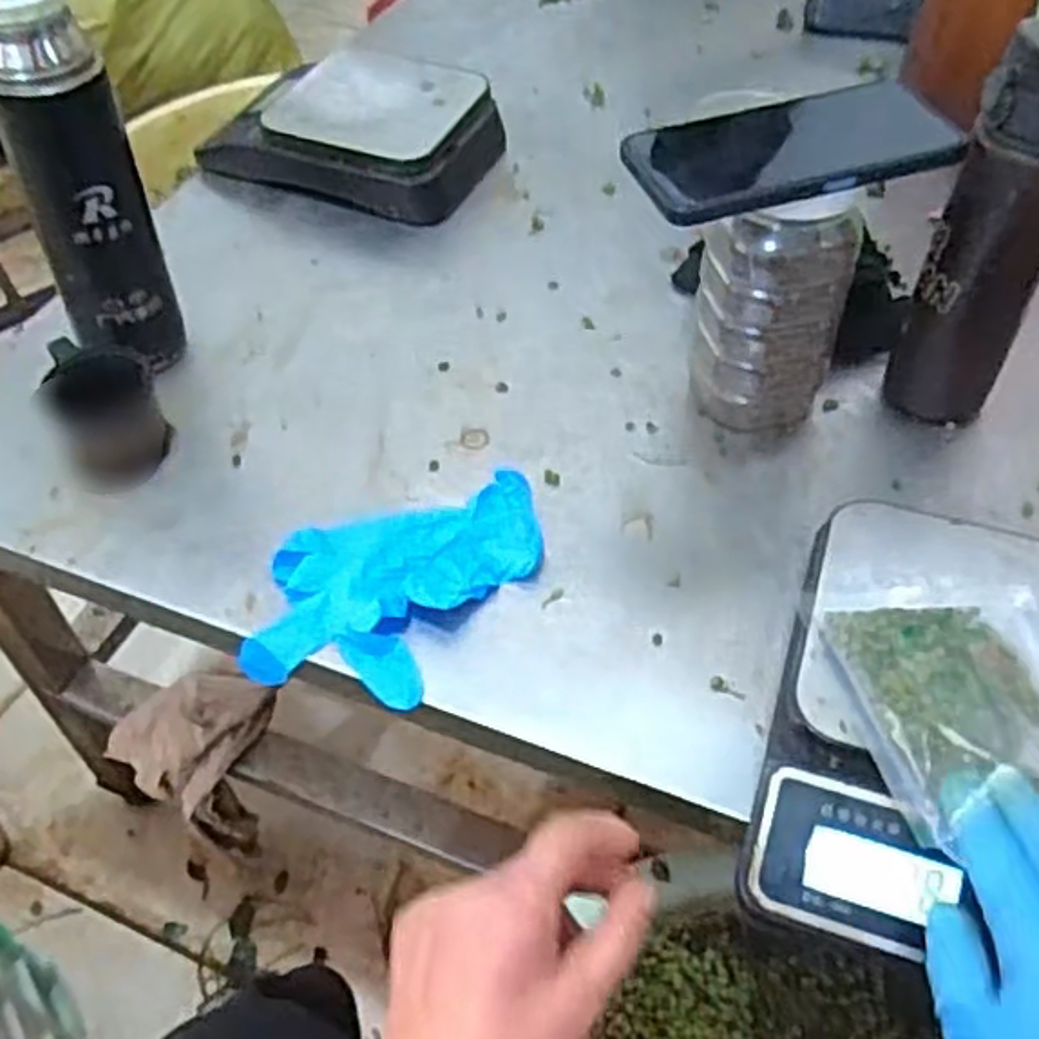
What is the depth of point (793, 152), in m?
0.529
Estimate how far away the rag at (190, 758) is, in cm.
80.4
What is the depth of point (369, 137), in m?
0.812
